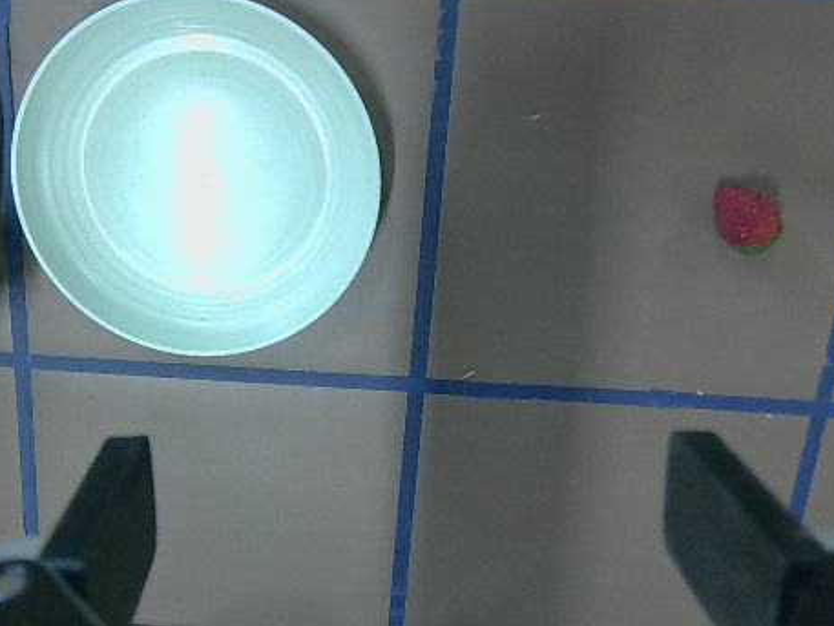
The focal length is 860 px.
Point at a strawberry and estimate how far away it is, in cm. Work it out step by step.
Position in the image: (747, 218)
Endpoints: (736, 247), (755, 190)
Span in pixels = sqrt((755 - 736)^2 + (247 - 190)^2) = 60 px
True span ≈ 3.2 cm
Distance from the camera = focal length * true span / span in pixels = 860 * 3.2 / 60 = 45.9 cm
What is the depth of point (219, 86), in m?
0.457
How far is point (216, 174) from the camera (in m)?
0.472
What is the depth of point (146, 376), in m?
0.517
